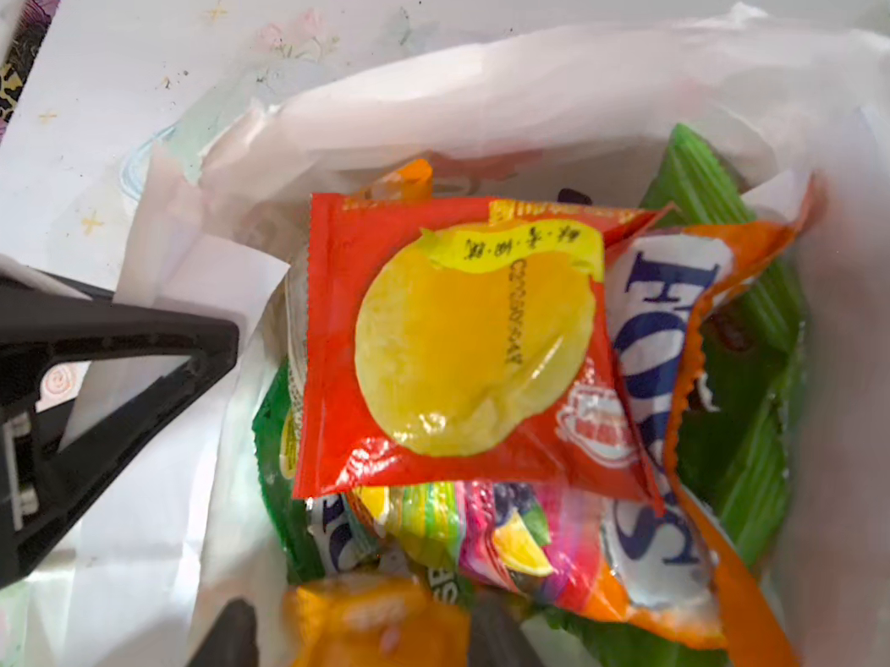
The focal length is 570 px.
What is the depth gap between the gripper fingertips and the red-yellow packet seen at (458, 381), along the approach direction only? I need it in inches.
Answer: The forward offset of the red-yellow packet seen at (458, 381) from the gripper's fingertips along the approach axis is 2.1 in.
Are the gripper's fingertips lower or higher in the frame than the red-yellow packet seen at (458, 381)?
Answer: The gripper's fingertips are lower in the frame.
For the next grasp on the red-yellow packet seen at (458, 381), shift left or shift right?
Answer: In this image, the red-yellow packet seen at (458, 381) sits on the gripper's right.
